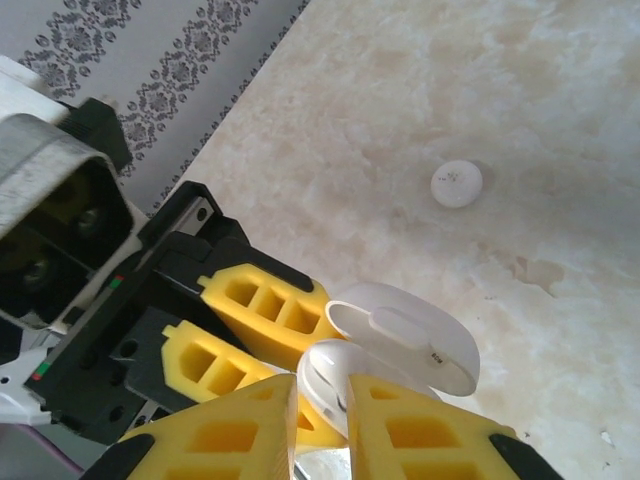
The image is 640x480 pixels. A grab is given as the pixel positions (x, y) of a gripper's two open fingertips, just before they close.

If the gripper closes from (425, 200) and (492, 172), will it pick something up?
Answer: Yes

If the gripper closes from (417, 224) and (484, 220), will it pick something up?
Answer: No

